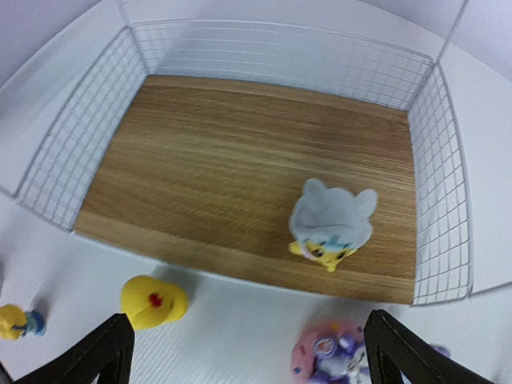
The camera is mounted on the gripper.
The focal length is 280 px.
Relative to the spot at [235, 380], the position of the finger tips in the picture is higher.
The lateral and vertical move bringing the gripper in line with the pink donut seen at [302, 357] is 3.6 centimetres to the right and 8.0 centimetres down.
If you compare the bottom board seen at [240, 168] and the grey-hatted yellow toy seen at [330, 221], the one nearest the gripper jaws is the grey-hatted yellow toy.
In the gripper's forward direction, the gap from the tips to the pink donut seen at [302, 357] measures 3.3 centimetres.
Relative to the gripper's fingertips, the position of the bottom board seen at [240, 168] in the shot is higher.
